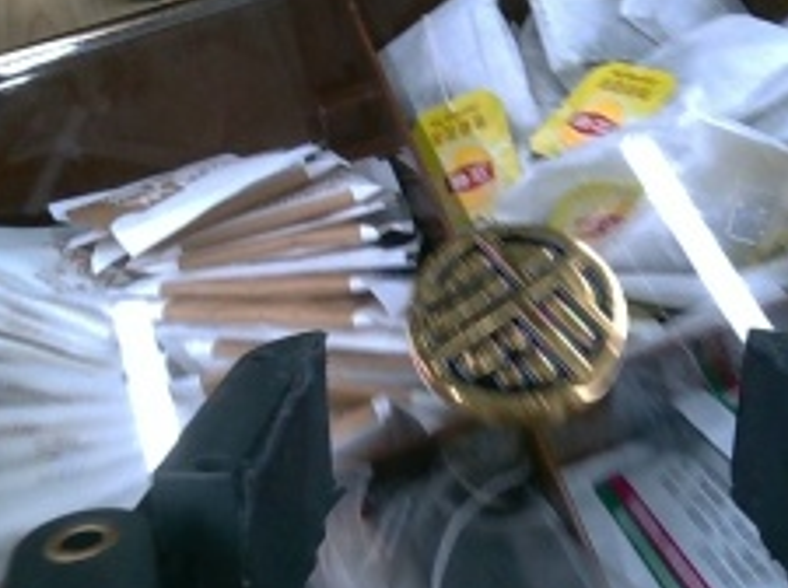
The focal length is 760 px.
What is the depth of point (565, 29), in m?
0.194
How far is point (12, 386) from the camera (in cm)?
15.7
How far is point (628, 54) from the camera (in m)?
0.196
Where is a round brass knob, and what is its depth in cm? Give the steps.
Location: (516, 323)
Edge pixels: (408, 323), (628, 323)
Size in the image = 628 - 408 = 220 px
Real size ≈ 3.3 cm
Depth = focal length · real size / size in the image = 760 · 3.3 / 220 = 11.4 cm
